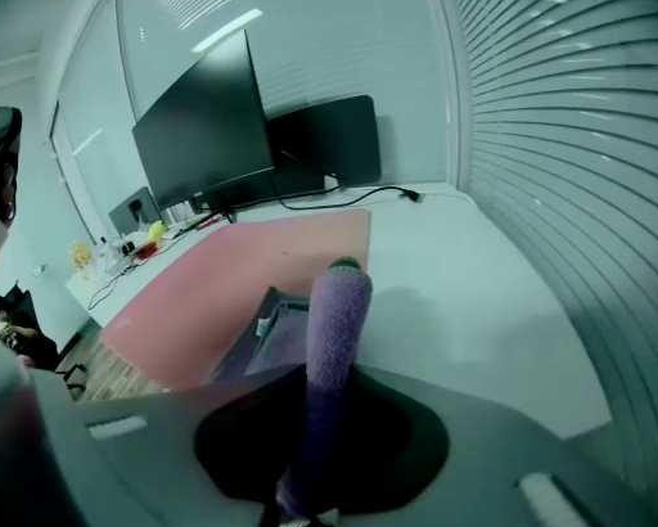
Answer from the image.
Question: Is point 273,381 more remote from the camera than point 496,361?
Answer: Nope.

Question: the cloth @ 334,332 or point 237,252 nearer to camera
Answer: The cloth @ 334,332.

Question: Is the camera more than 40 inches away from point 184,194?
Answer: Nope.

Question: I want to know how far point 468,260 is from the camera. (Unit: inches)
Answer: Around 9.1 inches.

